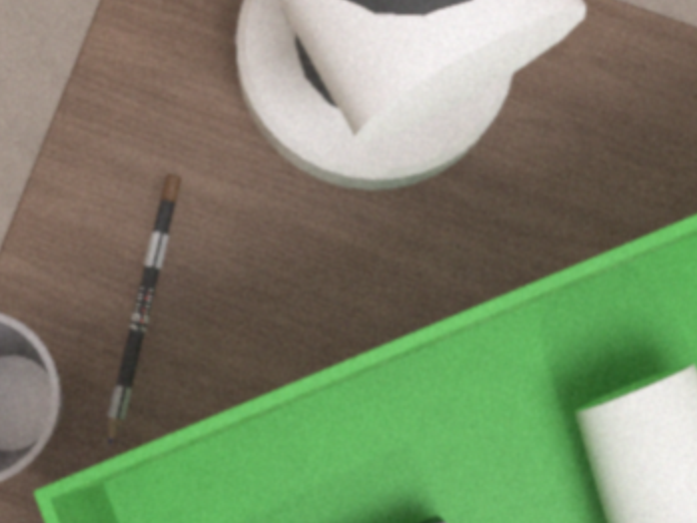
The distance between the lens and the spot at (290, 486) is 25.4 inches.
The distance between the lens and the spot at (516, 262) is 26.3 inches.
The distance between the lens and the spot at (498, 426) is 25.7 inches.
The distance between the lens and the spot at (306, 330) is 25.9 inches.
